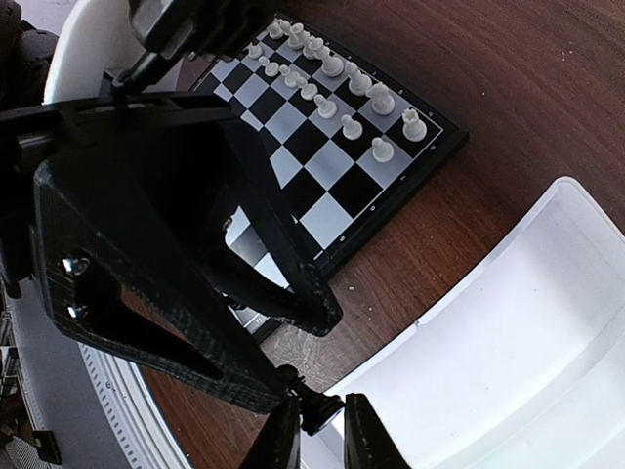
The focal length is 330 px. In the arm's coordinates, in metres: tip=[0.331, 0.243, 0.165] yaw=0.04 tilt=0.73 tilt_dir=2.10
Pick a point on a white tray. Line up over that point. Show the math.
White tray: pixel (506, 378)
Where the gripper would land: (322, 409)
Offset right in the image ≈ 0.076 m
Offset up in the image ≈ -0.027 m, ignoring height (the point only appears above the landing spot because of the viewpoint)
Image right, in the arm's axes = (cos(yaw), sin(yaw)) = (cos(0.04), sin(0.04)) = (0.999, 0.040)
Image up, in the arm's axes = (-sin(yaw), cos(yaw)) = (-0.040, 0.999)
Move = offset right × image right + offset up × image up = 0.076 × (0.999, 0.040) + (-0.027) × (-0.040, 0.999) = (0.077, -0.024) m
Goal = tip + move = (0.331, 0.243) + (0.077, -0.024) = (0.408, 0.219) m
Length of the move = √(0.077² + (-0.024)²) = 0.081 m
Lined up already (within 0.02 m)? 0.081 ≥ 0.02, so no
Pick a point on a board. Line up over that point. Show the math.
Board: pixel (342, 194)
Where the gripper would land: (322, 409)
Offset right in the image ≈ -0.037 m, ignoring height (the point only appears right of the landing spot because of the viewpoint)
Offset up in the image ≈ 0.116 m
Image right, in the arm's axes = (cos(yaw), sin(yaw)) = (cos(0.04), sin(0.04)) = (0.999, 0.040)
Image up, in the arm's axes = (-sin(yaw), cos(yaw)) = (-0.040, 0.999)
Move = offset right × image right + offset up × image up = -0.037 × (0.999, 0.040) + 0.116 × (-0.040, 0.999) = (-0.042, 0.114) m
Goal = tip + move = (0.331, 0.243) + (-0.042, 0.114) = (0.289, 0.357) m
Length of the move = √((-0.042)² + 0.114²) = 0.121 m
Lined up already (within 0.02 m)? 0.121 ≥ 0.02, so no
